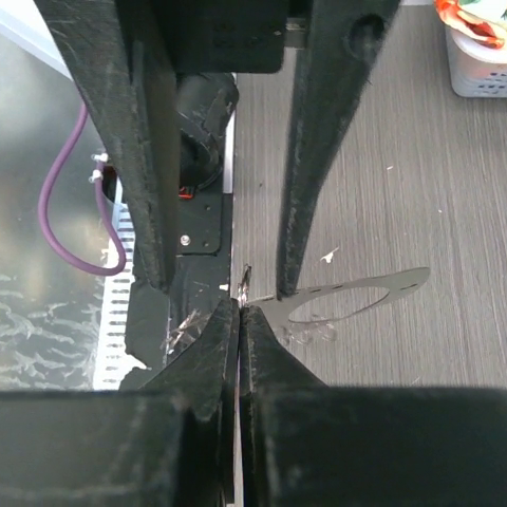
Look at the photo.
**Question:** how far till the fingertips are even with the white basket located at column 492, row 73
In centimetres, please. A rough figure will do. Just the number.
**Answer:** 34

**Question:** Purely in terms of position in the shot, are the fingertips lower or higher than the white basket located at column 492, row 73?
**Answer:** lower

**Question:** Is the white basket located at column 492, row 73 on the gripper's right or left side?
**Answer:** right

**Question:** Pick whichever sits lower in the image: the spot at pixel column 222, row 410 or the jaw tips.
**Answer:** the spot at pixel column 222, row 410

